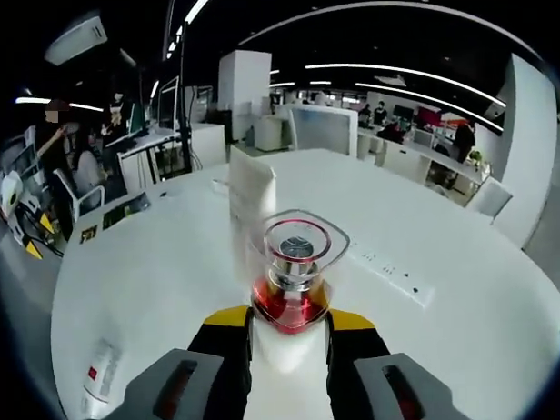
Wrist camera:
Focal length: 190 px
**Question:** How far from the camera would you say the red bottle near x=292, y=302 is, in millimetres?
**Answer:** 82 mm

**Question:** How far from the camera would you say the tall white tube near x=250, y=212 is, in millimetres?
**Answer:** 108 mm

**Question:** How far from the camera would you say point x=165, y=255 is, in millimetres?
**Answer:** 282 mm

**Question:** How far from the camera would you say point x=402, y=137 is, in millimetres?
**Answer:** 1735 mm

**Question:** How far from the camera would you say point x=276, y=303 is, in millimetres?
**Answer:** 84 mm

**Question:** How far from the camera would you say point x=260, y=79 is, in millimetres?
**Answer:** 3921 mm

